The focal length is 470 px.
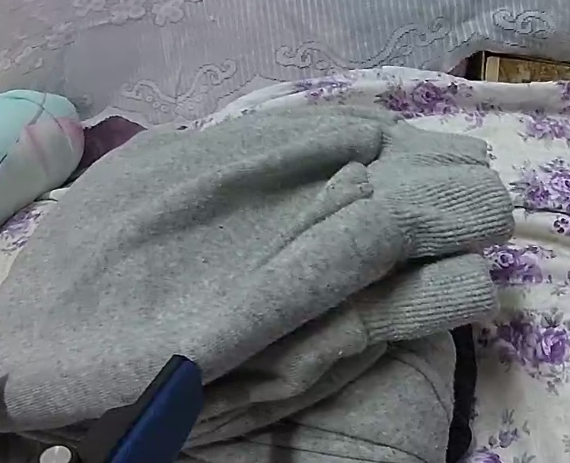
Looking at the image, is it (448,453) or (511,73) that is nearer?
(448,453)

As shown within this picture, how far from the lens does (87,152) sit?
1.948 feet

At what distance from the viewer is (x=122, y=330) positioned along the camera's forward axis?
0.161m

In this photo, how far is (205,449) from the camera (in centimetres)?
15.7

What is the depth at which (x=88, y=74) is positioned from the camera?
558mm

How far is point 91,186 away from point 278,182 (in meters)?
0.130

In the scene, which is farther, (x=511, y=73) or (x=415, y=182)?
(x=511, y=73)

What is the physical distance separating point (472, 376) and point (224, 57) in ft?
1.390

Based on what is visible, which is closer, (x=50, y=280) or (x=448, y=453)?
(x=448, y=453)

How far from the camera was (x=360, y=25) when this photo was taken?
42.6cm

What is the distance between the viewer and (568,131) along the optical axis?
34.3 centimetres

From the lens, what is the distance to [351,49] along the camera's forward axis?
440mm

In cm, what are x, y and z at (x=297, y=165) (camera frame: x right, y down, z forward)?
(0.5, -2.5, 18.0)

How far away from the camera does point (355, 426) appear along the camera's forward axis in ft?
0.478

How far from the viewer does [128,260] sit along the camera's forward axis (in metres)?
0.178

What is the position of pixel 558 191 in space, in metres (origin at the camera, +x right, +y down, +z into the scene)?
(0.194, -0.029, 0.294)

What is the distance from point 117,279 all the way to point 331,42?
357mm

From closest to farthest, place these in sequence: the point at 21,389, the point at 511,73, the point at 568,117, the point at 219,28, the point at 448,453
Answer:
1. the point at 21,389
2. the point at 448,453
3. the point at 568,117
4. the point at 511,73
5. the point at 219,28

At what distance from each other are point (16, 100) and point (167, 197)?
1.548 feet

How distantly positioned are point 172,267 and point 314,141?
7.3 cm

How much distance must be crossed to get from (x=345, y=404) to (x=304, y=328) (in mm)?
36

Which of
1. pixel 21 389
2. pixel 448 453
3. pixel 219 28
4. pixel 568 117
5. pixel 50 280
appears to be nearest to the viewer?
pixel 21 389

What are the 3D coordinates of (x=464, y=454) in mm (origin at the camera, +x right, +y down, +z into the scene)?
(71, 95, 171)
